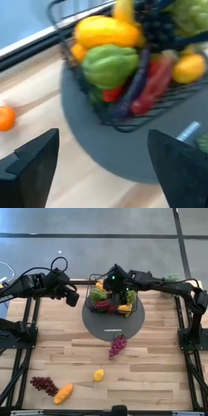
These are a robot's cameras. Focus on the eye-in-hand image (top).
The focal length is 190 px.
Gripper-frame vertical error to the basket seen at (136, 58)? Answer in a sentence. The basket seen at (136, 58) is 0.9 in up.
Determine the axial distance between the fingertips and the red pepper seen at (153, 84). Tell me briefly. 7.2 in or so.
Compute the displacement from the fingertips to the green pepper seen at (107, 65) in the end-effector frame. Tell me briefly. About 0.5 in right, 0.8 in up and 6.4 in forward.
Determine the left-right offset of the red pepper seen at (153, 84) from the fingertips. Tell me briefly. Something like 3.3 in right.
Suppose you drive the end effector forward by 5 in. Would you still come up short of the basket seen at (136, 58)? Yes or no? Yes
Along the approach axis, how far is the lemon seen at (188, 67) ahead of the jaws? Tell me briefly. Close to 9.7 in.
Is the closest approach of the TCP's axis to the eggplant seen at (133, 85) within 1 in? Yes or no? No
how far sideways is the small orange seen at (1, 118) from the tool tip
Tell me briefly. Approximately 6.2 in left.
